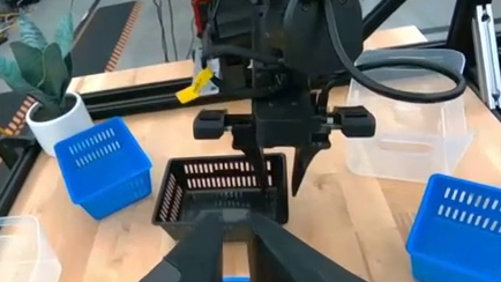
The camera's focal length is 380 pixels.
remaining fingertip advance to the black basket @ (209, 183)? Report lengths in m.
0.380

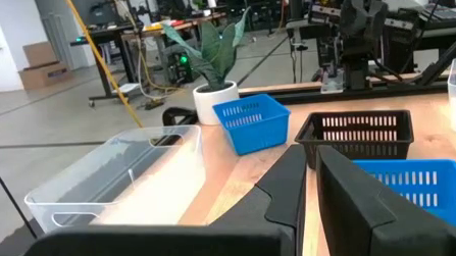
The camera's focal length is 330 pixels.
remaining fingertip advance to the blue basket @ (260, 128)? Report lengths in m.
0.400

